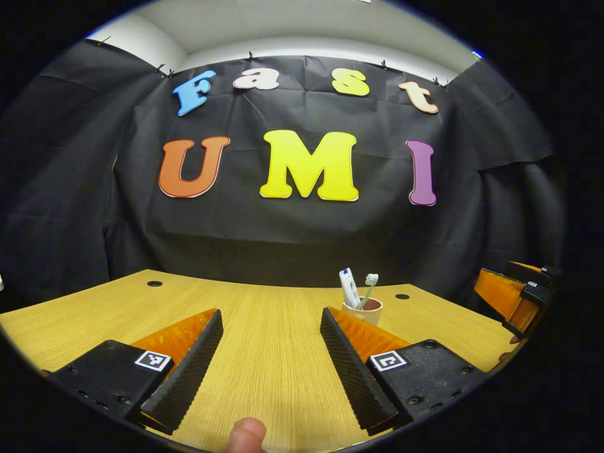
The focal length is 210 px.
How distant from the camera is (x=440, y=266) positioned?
0.707 metres

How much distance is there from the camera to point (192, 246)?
2.118 feet

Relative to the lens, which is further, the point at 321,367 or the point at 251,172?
the point at 251,172

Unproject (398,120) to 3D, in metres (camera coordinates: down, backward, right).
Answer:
(-0.552, -0.736, 0.468)

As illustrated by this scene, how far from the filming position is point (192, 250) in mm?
646

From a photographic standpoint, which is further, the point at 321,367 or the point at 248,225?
the point at 248,225

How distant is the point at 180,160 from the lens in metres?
0.646

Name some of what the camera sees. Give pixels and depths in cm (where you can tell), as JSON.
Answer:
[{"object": "wooden desk", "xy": [264, 340], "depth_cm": 36.2}, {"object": "white toothpaste tube", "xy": [348, 287]}, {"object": "tan cup", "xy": [366, 309]}]

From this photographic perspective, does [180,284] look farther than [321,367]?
Yes

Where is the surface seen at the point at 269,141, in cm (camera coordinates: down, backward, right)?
(-35.7, -67.2, -11.0)

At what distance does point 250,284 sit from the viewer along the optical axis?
66.1 centimetres

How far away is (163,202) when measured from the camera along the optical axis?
625 mm

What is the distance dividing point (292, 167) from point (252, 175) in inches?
5.78

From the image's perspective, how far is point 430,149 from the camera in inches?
27.82

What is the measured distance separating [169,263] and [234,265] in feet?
0.886

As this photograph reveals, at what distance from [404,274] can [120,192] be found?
1.201 metres

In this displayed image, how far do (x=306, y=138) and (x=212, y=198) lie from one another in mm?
430

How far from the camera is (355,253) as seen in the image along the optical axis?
0.708 metres
